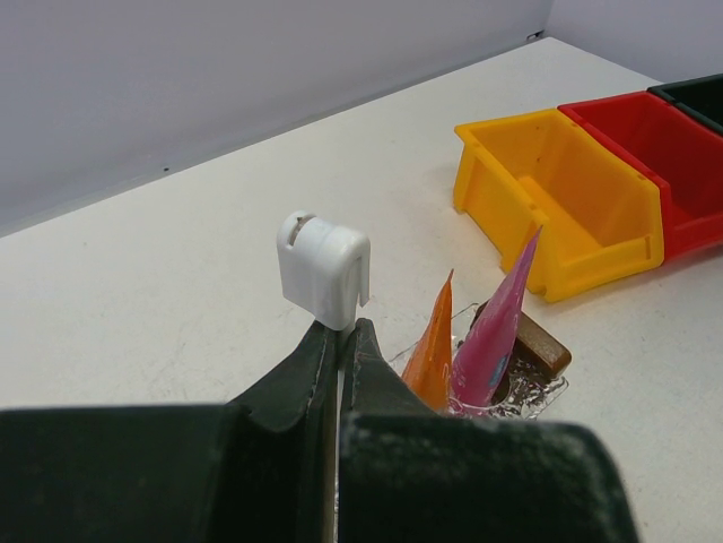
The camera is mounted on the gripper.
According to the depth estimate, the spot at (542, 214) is 34.2 cm from the camera.
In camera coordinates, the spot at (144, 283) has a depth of 38.4 cm.
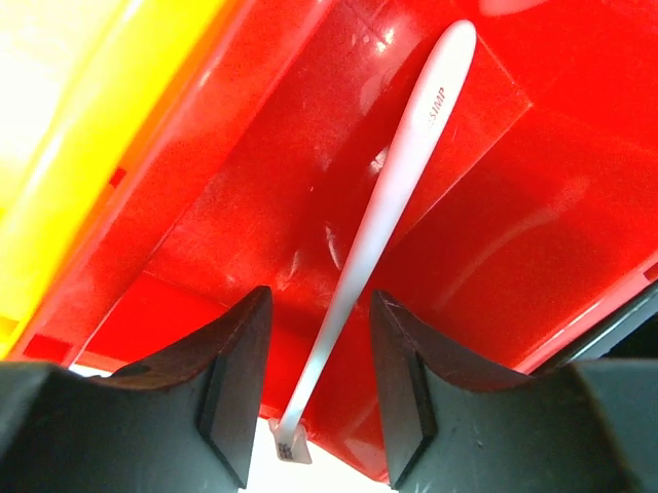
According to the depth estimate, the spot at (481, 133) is 15.3 cm from the camera.
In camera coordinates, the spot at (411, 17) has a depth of 12.5 cm.
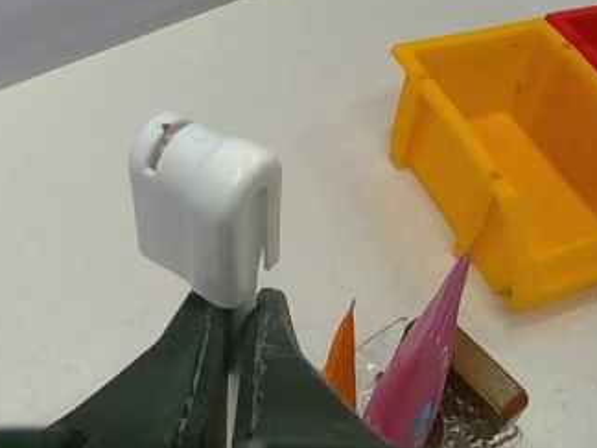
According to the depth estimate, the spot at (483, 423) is 31.7 cm from the camera.
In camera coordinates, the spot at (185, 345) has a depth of 10.6 cm.
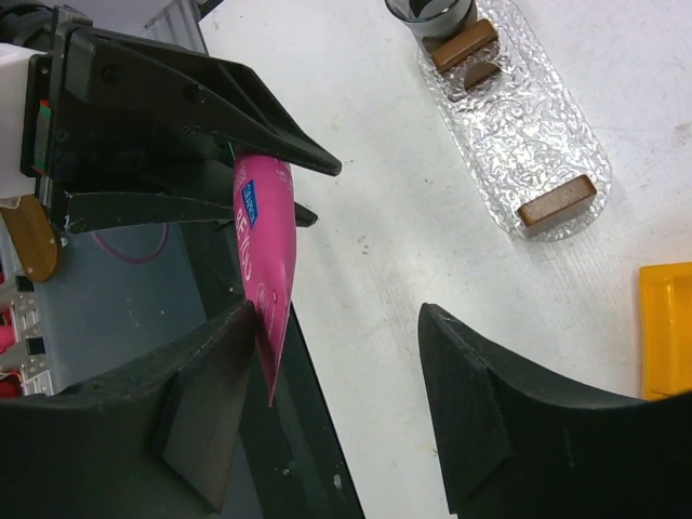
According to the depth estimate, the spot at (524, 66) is 44.2 cm from the camera.
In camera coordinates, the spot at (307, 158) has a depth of 20.8 cm.
